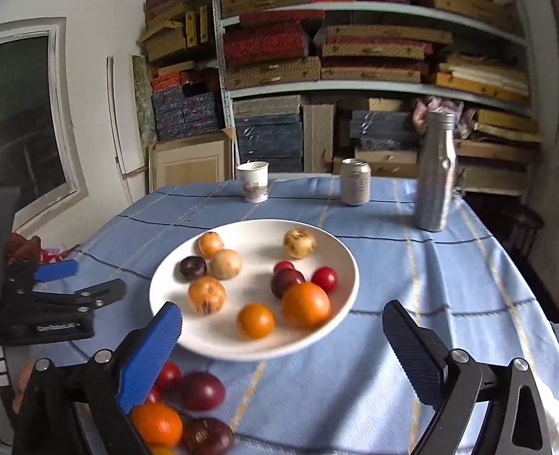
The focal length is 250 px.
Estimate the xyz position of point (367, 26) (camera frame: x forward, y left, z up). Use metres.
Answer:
(0.975, -0.469, 1.090)

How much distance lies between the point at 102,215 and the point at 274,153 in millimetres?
1118

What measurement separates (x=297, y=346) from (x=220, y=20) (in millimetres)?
1617

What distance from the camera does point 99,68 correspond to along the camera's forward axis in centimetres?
100.4

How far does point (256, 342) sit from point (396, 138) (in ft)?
4.222

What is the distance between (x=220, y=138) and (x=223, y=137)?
0.020m

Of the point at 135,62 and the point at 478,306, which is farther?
the point at 135,62

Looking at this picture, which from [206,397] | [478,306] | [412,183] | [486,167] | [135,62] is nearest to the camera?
[206,397]

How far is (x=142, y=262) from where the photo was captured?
394mm

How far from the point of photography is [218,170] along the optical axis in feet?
4.614

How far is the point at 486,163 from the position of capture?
999mm

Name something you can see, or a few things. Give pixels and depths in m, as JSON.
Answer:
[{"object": "paper cup", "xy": [253, 182], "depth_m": 0.553}, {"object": "silver bottle", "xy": [436, 171], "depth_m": 0.356}, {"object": "blue checked tablecloth", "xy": [370, 377], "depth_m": 0.187}]

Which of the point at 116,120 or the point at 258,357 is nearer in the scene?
the point at 258,357

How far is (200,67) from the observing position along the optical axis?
155.1cm

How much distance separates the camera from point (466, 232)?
36.5 centimetres

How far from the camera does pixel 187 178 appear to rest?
57.47 inches

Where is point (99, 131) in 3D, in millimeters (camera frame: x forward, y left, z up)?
(1148, 1086, 585)

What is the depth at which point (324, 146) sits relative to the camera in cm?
135.0
